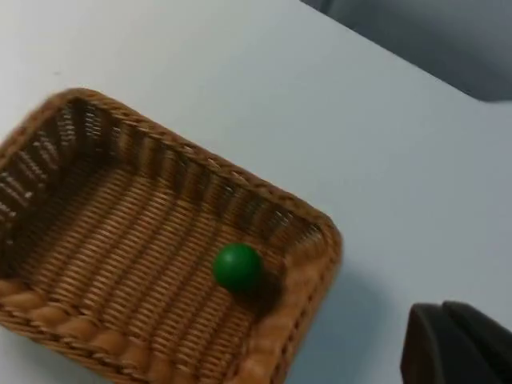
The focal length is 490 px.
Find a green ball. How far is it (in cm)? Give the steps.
Location: (237, 264)
Edges: (217, 255), (259, 280)
Size in the image = √((259 − 217)² + (280 − 255)²) = 49 px
Real size ≈ 4.2 cm
Distance from the camera = focal length × real size ÷ size in the image = 490 × 4.2 ÷ 49 = 42.0 cm
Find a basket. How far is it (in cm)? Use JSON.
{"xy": [120, 212], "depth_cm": 45.3}
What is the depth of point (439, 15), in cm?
59.2
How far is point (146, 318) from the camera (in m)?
0.421
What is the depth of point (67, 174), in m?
0.455
